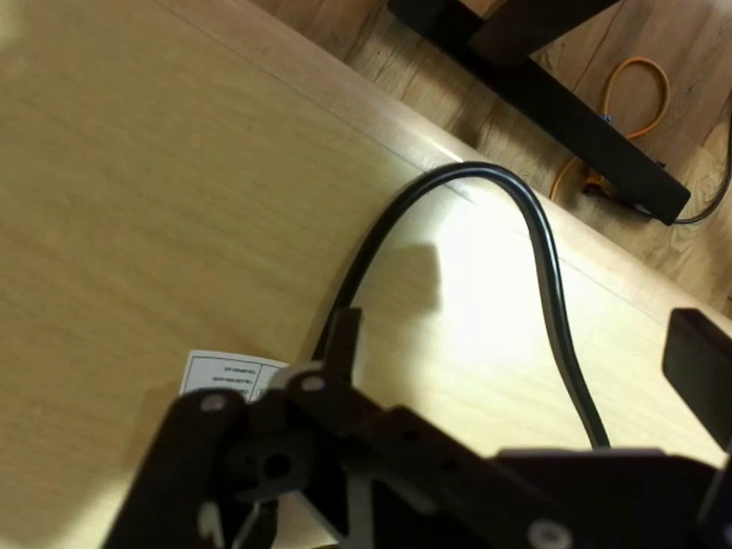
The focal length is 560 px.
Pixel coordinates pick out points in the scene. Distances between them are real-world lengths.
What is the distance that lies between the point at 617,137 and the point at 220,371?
955 mm

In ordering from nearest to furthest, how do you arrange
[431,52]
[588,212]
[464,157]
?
[464,157] < [431,52] < [588,212]

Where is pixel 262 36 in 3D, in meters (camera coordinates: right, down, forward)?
(-0.046, -0.106, 0.255)

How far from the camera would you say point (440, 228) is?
274mm

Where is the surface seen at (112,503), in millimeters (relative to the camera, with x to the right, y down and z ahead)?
(-118, 108, 275)

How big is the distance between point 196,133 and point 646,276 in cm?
23.8

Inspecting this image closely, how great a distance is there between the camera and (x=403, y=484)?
83 mm

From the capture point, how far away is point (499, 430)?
0.956 feet

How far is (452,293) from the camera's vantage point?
27.9cm

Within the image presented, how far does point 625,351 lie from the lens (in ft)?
0.963

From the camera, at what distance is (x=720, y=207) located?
1.129 m

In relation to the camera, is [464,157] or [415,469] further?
[464,157]

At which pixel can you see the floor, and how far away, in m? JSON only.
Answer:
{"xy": [685, 46], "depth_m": 1.080}

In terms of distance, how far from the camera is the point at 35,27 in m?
0.244

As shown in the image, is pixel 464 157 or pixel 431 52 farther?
pixel 431 52

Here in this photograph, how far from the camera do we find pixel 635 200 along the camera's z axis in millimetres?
1034

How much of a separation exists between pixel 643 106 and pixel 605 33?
16.1 cm

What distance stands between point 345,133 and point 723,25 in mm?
1193
